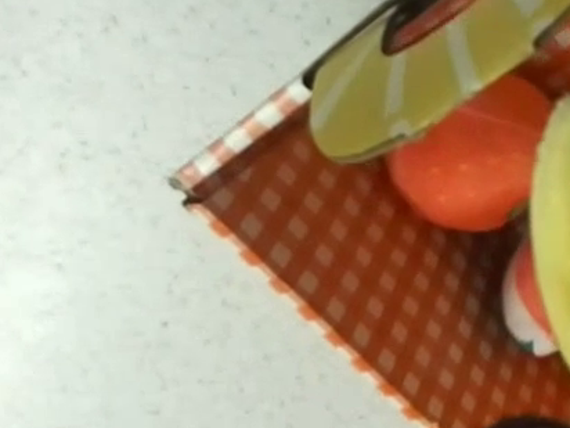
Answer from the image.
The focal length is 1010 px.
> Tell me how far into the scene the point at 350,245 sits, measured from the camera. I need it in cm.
28.7 cm
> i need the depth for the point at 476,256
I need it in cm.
32.9 cm
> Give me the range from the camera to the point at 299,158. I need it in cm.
28.3 cm
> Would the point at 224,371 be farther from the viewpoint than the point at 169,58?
Yes
